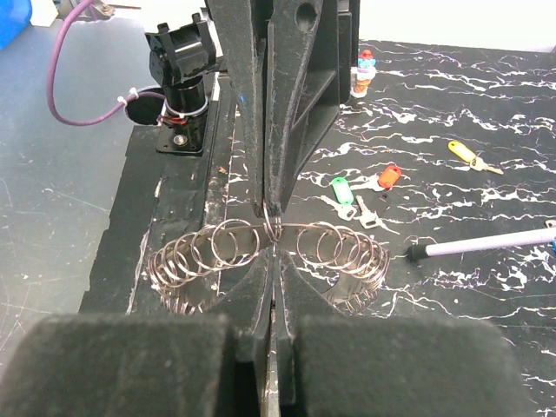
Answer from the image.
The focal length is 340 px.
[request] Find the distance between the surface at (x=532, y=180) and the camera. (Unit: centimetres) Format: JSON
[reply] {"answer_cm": 53.0}
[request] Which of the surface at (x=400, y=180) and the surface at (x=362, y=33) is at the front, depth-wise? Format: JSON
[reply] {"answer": "surface at (x=400, y=180)"}
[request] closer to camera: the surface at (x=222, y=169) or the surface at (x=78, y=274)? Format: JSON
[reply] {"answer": "surface at (x=78, y=274)"}
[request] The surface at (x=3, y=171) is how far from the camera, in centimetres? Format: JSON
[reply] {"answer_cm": 47.1}
